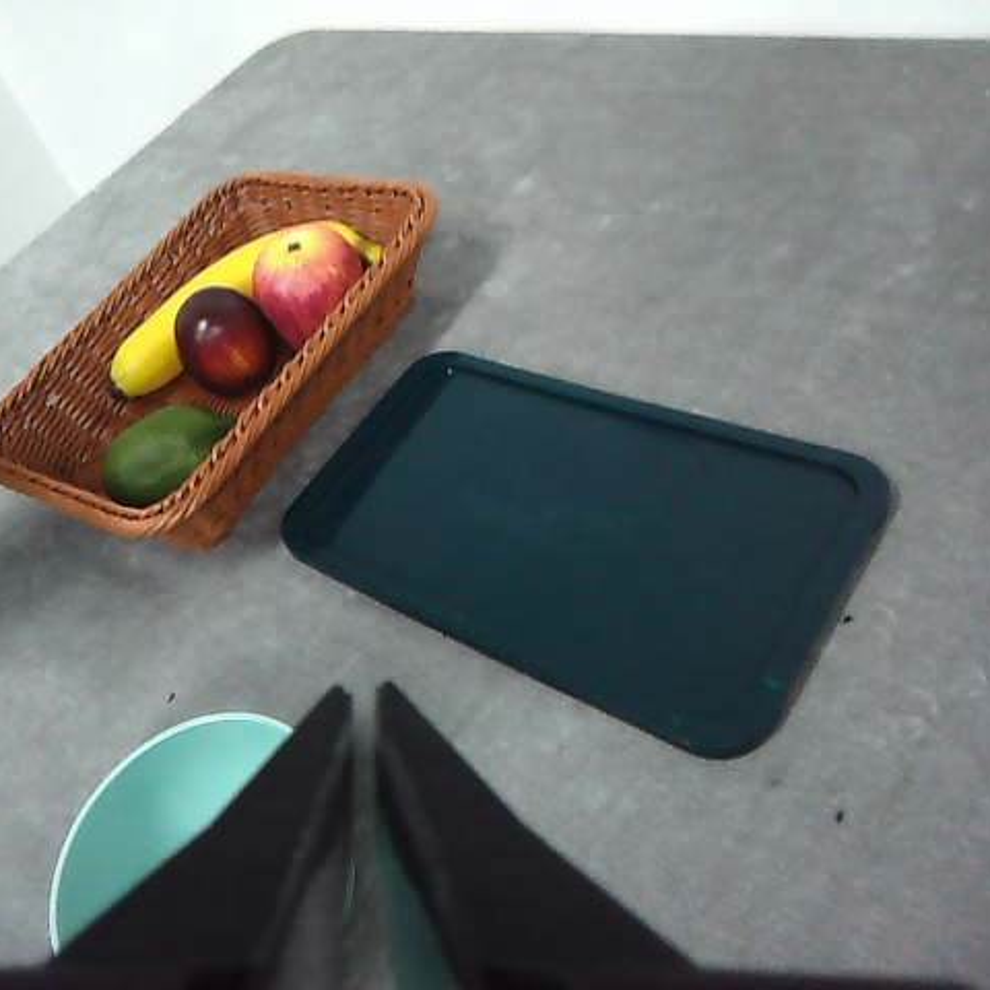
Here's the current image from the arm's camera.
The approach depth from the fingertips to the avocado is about 37.6 cm.
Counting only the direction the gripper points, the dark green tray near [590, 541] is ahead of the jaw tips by 30.3 cm.
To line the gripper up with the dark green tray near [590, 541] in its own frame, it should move 11.1 cm right and 11.1 cm down.
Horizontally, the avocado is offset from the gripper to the left.
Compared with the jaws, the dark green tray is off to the right.
